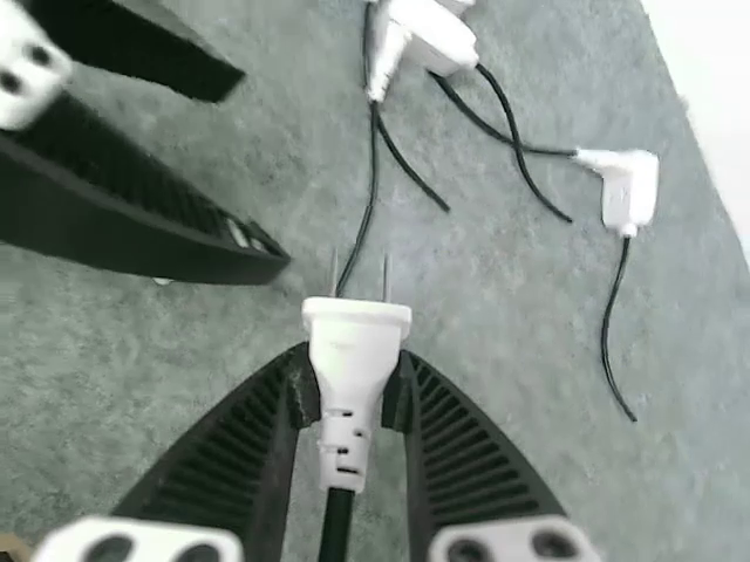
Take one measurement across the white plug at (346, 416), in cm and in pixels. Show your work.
Actual size ≈ 4.1 cm
Opposite edges: (339, 488), (358, 300)
Size in pixels = √((358 − 339)² + (488 − 300)²) = 189 px
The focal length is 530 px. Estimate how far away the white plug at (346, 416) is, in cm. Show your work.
Distance = focal length × actual size / size in pixels = 530 × 4.1 / 189 = 11.5 cm
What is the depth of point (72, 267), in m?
0.221
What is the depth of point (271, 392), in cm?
10.7
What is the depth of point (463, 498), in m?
0.084
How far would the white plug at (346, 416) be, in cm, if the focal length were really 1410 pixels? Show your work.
Distance = focal length × actual size / size in pixels = 1410 × 4.1 / 189 = 30.6 cm
